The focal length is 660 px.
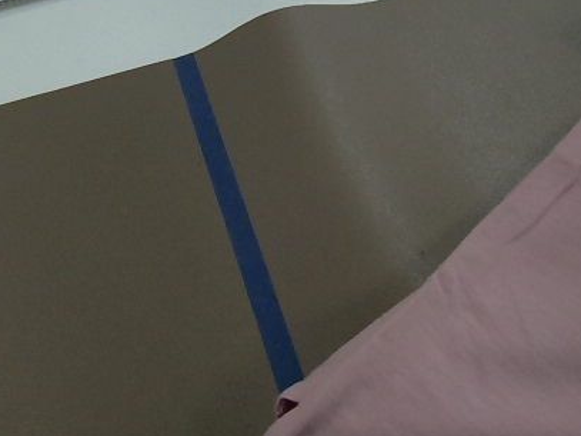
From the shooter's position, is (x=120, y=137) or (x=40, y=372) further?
(x=120, y=137)

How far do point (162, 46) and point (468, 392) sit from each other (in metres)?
0.33

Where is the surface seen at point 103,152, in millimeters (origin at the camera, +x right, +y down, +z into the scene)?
(-81, -28, 286)

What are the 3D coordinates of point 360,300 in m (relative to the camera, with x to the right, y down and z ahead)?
(0.026, 0.031, 0.245)

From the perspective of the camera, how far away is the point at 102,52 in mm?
460

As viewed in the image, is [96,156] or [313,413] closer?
[313,413]

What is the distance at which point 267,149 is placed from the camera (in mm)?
282

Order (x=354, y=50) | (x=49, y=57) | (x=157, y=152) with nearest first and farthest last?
(x=157, y=152) < (x=354, y=50) < (x=49, y=57)

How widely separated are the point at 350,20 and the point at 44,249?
0.17m

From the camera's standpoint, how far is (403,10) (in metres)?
0.32

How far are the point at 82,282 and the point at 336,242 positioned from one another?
9.9cm

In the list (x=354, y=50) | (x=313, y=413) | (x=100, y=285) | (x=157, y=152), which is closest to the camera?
(x=313, y=413)

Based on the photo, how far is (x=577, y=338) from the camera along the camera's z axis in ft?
0.77

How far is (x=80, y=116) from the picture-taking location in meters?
0.30

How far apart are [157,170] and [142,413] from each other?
0.10m

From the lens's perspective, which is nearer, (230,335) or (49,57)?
(230,335)

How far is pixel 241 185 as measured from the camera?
0.27 metres

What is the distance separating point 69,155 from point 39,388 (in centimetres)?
10.2

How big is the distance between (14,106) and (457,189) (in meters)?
0.20

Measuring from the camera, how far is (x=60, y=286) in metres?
0.26

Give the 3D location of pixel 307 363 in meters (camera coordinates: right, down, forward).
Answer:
(0.006, 0.051, 0.234)

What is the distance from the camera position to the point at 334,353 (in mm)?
236

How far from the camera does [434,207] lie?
26.4 cm
